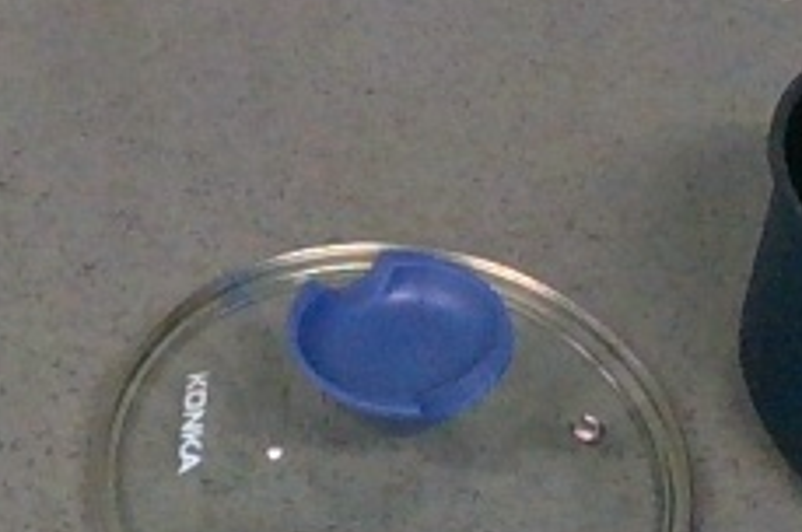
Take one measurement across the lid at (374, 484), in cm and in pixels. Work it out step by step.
Actual size ≈ 16.4 cm
Endpoints: (103, 451), (687, 523)
Size in the image = √((687 − 103)² + (523 − 451)²) = 588 px
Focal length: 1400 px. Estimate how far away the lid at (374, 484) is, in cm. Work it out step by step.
Depth = focal length × actual size ÷ size in the image = 1400 × 16.4 ÷ 588 = 39.0 cm
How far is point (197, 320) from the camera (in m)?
0.444
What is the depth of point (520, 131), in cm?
54.3
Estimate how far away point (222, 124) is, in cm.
54.3
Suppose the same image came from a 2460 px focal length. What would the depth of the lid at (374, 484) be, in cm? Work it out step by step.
Depth = focal length × actual size ÷ size in the image = 2460 × 16.4 ÷ 588 = 68.6 cm
